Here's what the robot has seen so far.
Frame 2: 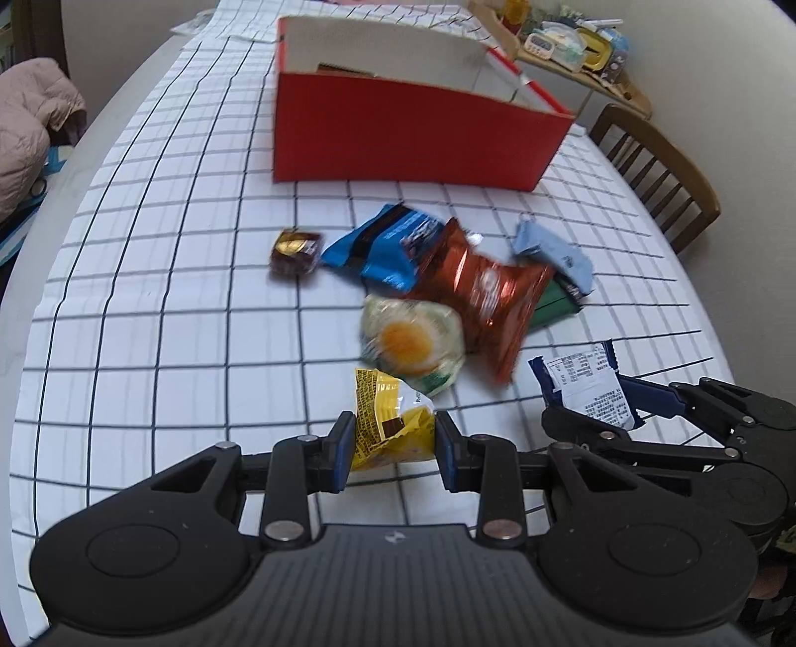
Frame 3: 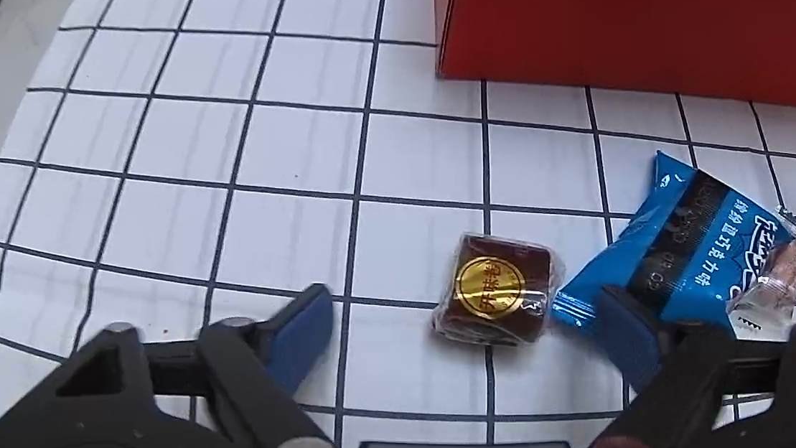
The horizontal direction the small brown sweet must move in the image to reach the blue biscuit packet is right.
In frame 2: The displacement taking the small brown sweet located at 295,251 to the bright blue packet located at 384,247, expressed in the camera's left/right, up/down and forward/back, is 5.7 centimetres to the right, 0.5 centimetres up and 1.4 centimetres forward.
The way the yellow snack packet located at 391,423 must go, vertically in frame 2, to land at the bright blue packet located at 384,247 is up.
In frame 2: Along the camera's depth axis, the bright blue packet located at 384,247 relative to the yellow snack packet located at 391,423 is farther.
